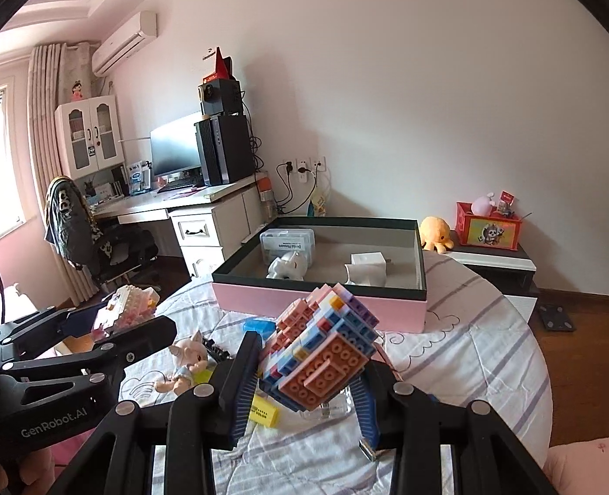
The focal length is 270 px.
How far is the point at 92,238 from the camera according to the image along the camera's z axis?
1321mm

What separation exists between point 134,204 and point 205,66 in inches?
37.86

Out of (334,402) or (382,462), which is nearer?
(382,462)

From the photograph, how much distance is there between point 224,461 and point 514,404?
27.0 cm

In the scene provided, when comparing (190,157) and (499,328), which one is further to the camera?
(190,157)

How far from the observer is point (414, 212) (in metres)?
1.385

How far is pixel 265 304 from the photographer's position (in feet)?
1.118

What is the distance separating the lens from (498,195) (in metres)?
1.163

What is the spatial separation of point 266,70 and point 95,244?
1478 mm

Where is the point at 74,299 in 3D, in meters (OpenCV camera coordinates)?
(-2.076, 0.404, 1.734)

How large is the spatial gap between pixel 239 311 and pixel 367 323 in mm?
307

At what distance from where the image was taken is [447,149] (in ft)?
3.898

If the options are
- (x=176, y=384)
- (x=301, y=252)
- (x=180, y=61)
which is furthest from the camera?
(x=180, y=61)

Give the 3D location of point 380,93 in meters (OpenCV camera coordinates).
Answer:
(0.390, -0.807, 1.192)

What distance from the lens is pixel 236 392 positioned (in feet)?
0.235

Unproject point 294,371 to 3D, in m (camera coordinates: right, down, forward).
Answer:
(-0.003, 0.040, 0.081)

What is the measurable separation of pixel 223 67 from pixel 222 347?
4.780 ft

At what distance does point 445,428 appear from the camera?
0.177 ft

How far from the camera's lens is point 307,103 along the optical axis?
1338mm

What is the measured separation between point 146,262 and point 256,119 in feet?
3.920

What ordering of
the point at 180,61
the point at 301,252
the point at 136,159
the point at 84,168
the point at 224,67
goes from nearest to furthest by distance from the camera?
the point at 301,252
the point at 224,67
the point at 180,61
the point at 84,168
the point at 136,159

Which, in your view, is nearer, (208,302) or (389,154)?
(208,302)

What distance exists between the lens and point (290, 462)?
0.532 ft
